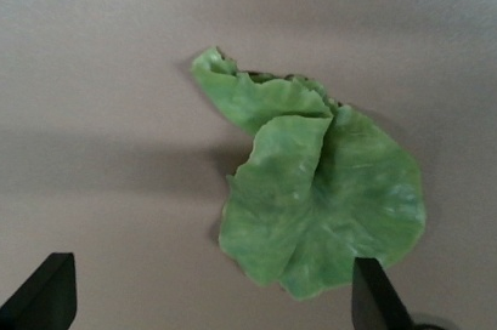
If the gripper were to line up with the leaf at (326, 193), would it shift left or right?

right

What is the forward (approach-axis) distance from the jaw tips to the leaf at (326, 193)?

7.7 centimeters

